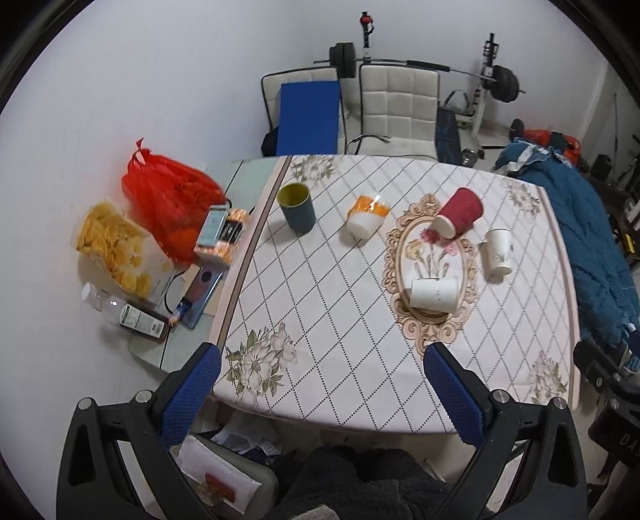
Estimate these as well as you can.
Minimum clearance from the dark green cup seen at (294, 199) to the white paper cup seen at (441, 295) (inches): 10
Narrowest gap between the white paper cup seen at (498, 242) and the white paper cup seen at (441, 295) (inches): 5
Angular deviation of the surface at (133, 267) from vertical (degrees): 5
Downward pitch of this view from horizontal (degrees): 60
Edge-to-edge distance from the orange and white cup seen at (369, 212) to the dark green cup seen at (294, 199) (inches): 3
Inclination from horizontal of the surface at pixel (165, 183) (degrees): 69
